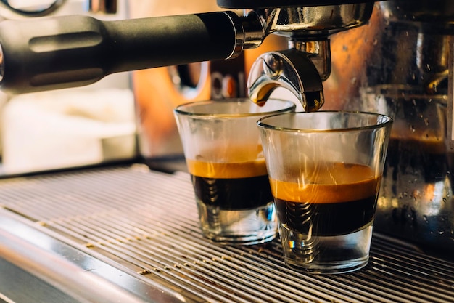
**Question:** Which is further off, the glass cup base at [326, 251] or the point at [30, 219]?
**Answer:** the point at [30, 219]

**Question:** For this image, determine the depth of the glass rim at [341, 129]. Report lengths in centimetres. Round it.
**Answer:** approx. 47 cm

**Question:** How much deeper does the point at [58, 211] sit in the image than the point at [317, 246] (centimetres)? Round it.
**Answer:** approx. 14 cm

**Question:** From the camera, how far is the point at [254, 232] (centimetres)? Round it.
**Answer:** approx. 54 cm

